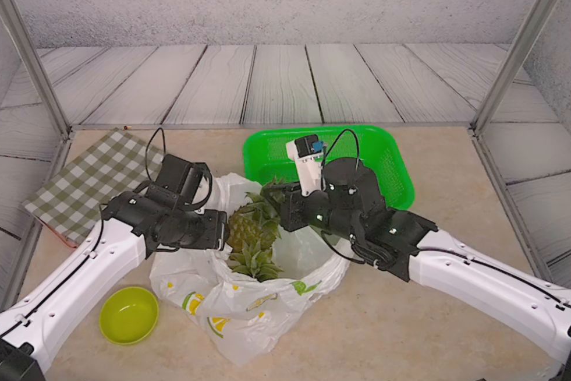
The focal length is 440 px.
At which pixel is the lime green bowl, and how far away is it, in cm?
(129, 316), 86.3 cm
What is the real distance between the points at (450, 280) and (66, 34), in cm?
96.9
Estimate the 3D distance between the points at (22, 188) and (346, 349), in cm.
82.6
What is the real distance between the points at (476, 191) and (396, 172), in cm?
24.8
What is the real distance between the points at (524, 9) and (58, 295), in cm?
110.5
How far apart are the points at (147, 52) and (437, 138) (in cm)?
81.6
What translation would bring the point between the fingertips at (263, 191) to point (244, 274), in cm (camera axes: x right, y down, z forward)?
-3.4, 13.4, -3.9
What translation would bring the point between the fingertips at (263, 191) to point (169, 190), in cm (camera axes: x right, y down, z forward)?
-14.1, -1.3, -14.4
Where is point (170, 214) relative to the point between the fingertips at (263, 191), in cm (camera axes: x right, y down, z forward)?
-13.2, 1.7, -17.6
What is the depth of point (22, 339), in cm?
42.3
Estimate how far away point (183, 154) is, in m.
1.175
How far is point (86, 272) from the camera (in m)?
0.490
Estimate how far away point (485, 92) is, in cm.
118.6
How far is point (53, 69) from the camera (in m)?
1.132
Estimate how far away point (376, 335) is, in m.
0.866
